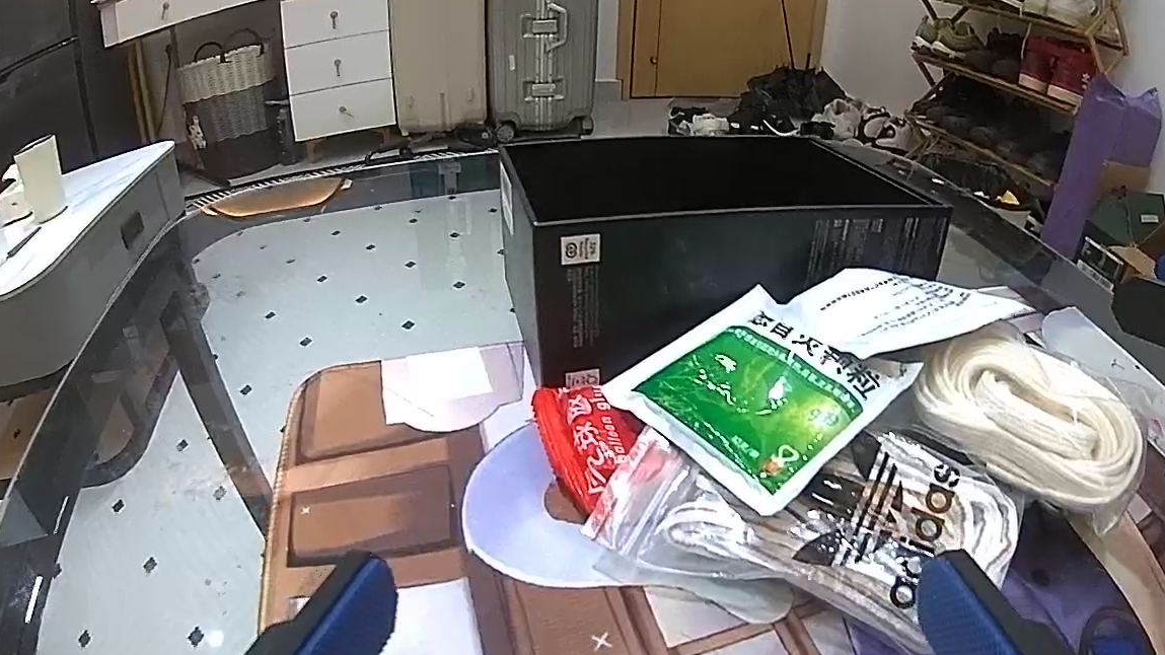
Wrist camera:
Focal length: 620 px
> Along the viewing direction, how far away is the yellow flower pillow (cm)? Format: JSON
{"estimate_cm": null}
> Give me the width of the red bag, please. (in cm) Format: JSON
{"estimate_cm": 2.7}
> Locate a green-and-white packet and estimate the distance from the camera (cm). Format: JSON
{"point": [746, 399], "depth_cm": 17.5}
